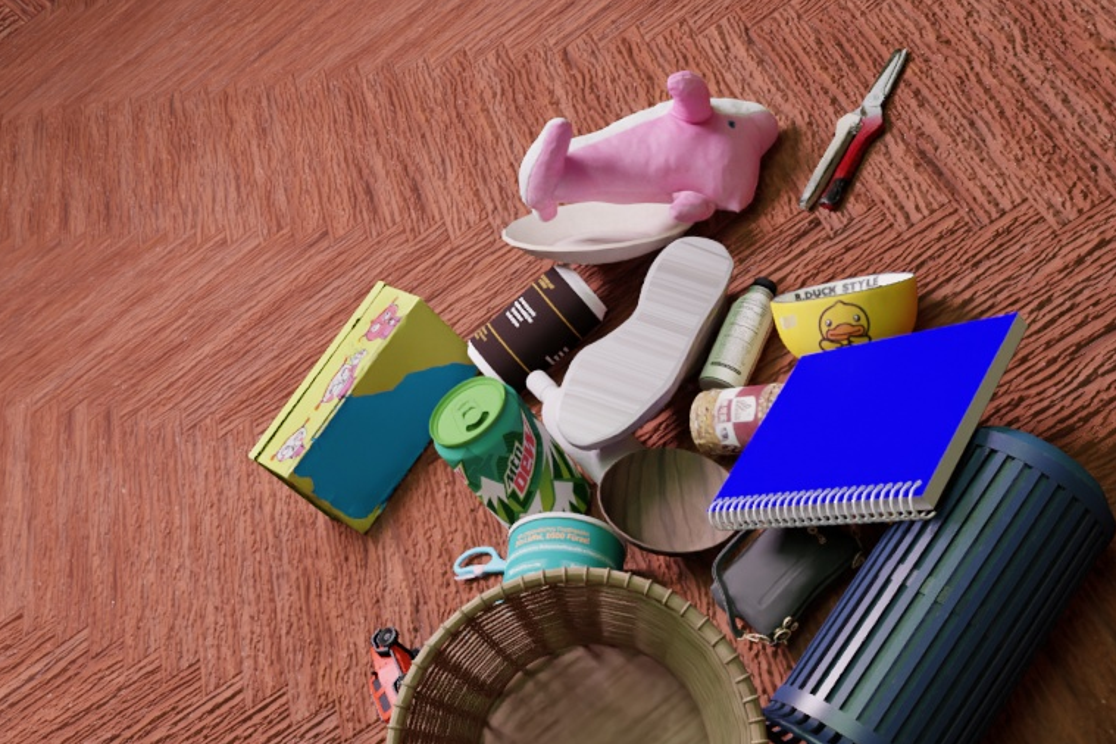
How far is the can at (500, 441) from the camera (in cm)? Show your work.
Edge pixels: (469, 378), (584, 513)
Physical size: about 15.3 cm
Size in pixels = sqrt((584 - 469)^2 + (513 - 378)^2) = 177 px
Focal length: about 1350 px
Distance from the camera = focal length * physical size / size in pixels = 1350 * 15.3 / 177 = 116.7 cm
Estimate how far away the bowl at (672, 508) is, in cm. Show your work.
Edge pixels: (597, 489), (720, 488)
Physical size: about 10.0 cm
Size in pixels = sqrt((720 - 597)^2 + (489 - 488)^2) = 123 px
Distance from the camera = focal length * physical size / size in pixels = 1350 * 10.0 / 123 = 109.8 cm
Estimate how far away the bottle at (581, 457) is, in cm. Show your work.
Edge pixels: (531, 372), (616, 462)
Physical size: about 11.1 cm
Size in pixels = sqrt((616 - 531)^2 + (462 - 372)^2) = 124 px
Distance from the camera = focal length * physical size / size in pixels = 1350 * 11.1 / 124 = 120.8 cm
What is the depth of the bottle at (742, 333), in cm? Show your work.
Edge pixels: (766, 277), (720, 388)
Physical size: about 10.5 cm
Size in pixels = sqrt((766 - 720)^2 + (388 - 277)^2) = 120 px
Distance from the camera = focal length * physical size / size in pixels = 1350 * 10.5 / 120 = 118.1 cm
